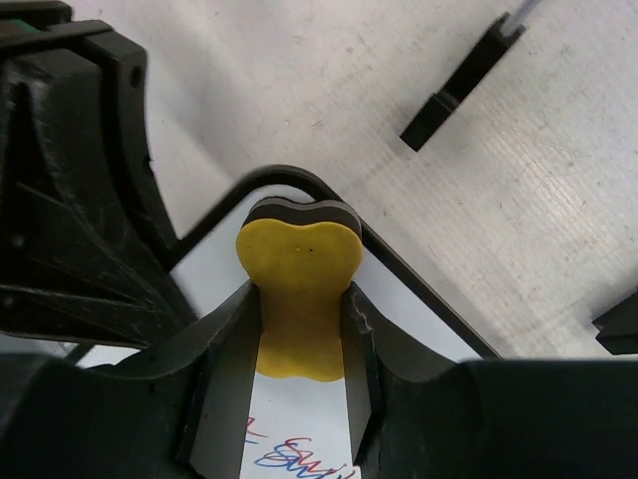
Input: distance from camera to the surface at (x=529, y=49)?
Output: 7.6 in from the camera.
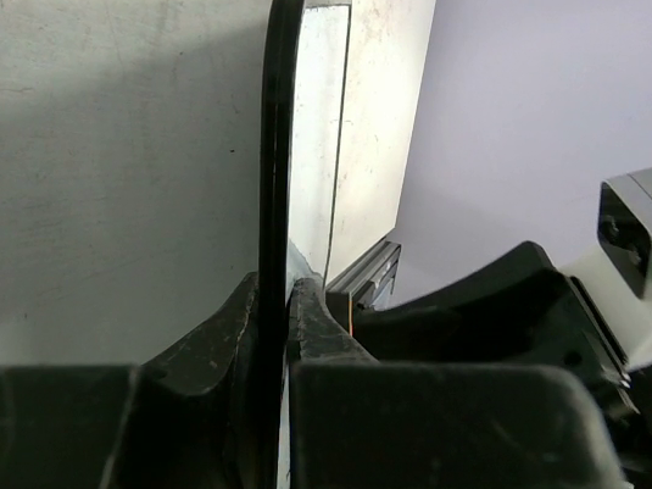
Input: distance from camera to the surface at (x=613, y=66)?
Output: 27.0 in from the camera.
